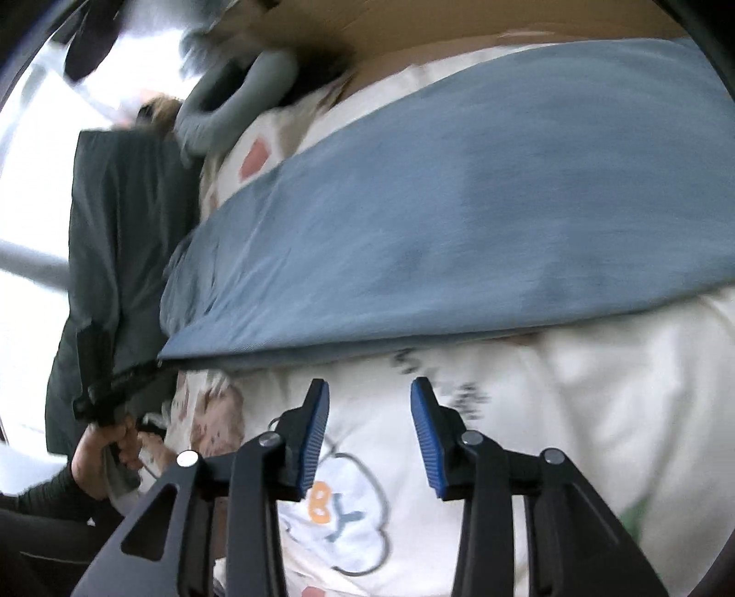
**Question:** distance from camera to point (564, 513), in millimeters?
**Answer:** Estimated at 45 mm.

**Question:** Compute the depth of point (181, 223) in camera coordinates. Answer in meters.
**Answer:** It's roughly 0.503 m from the lens.

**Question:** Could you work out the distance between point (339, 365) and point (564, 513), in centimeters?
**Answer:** Estimated: 19.0 cm.

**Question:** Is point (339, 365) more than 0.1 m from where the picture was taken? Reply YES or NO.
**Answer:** YES.

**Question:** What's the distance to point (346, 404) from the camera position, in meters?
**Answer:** Point (346, 404) sits about 0.206 m away.

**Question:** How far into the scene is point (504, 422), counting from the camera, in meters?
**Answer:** I'd estimate 0.127 m.

